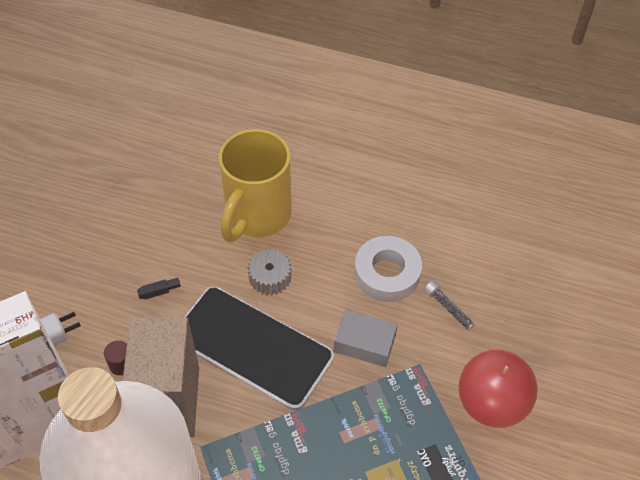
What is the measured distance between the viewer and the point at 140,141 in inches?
37.83

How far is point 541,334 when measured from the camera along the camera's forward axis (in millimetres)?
831

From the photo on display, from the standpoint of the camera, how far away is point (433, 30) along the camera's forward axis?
7.443 feet

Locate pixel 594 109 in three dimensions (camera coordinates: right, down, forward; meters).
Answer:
(0.664, -0.315, 2.118)

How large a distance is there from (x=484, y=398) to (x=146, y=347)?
28.4cm

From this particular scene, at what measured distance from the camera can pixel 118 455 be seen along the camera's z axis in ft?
1.567

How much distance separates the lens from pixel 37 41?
3.437 feet

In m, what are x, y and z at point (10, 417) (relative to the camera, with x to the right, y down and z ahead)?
(-0.246, 0.141, 0.697)

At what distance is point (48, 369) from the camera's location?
0.672 meters

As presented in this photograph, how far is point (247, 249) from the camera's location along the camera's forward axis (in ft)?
2.894

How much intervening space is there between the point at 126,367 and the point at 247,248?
0.721 feet

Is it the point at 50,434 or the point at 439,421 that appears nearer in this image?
the point at 50,434

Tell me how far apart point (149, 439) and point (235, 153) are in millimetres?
427

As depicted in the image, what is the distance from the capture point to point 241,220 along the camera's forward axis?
2.854 ft

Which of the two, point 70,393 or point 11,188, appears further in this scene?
point 11,188

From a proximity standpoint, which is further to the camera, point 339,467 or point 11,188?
point 11,188

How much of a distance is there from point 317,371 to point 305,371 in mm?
11
